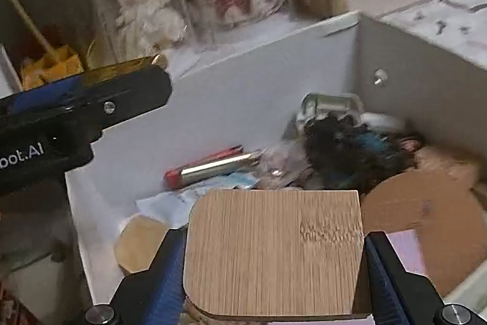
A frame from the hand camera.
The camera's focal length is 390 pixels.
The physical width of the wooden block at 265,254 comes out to 5.2 cm.
